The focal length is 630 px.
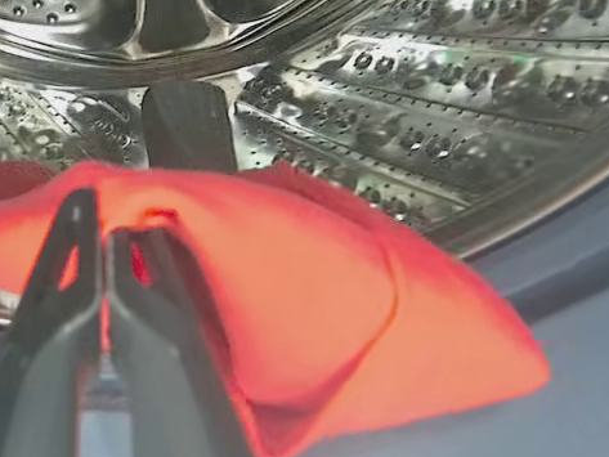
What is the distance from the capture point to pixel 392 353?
16.4 cm

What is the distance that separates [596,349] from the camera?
21.9 centimetres

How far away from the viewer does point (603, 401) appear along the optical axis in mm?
212

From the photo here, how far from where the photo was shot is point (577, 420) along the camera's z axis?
0.697ft

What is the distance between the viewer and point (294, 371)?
0.148m

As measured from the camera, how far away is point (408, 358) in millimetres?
169

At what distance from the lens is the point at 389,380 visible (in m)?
0.170

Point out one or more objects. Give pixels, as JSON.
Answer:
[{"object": "red garment", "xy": [330, 301]}]

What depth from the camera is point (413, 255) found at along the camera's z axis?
0.529 feet
